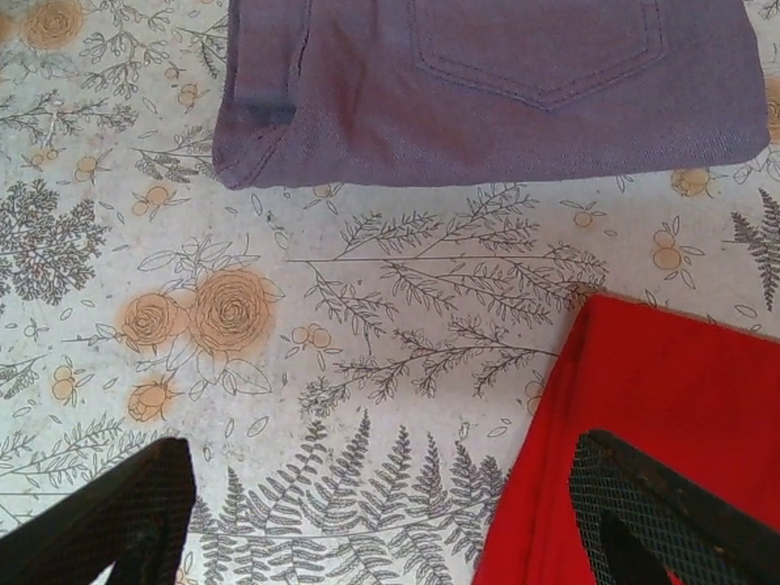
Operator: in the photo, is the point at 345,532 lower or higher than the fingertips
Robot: lower
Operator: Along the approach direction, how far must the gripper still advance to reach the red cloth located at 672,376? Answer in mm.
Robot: 103 mm
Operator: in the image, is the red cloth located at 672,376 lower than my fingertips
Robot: no
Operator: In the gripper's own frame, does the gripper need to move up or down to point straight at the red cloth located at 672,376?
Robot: down
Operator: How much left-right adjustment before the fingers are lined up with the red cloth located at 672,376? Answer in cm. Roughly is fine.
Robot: 12 cm to the right
